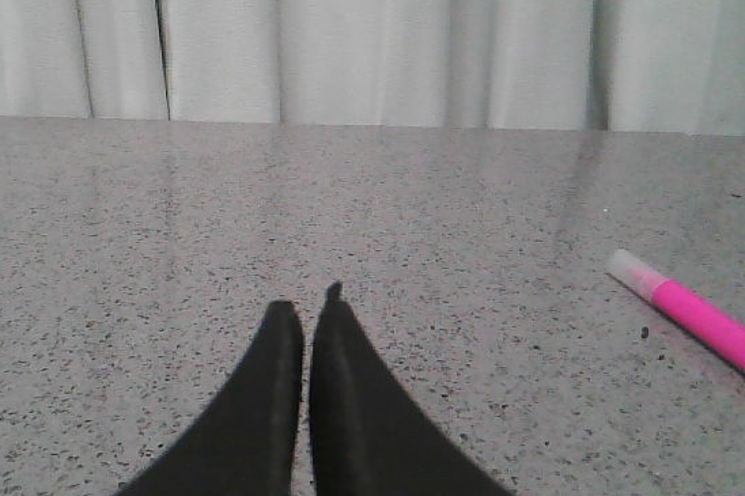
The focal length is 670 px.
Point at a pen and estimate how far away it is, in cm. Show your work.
Position in the image: (680, 310)
Opposite edges: (673, 321), (694, 292)
Span in pixels = √((694 - 673)² + (321 - 292)²) = 36 px
True span ≈ 1.7 cm
Depth = focal length × true span / span in pixels = 670 × 1.7 / 36 = 31.6 cm
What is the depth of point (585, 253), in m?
0.392
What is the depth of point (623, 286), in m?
0.357
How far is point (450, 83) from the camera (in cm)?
64.3
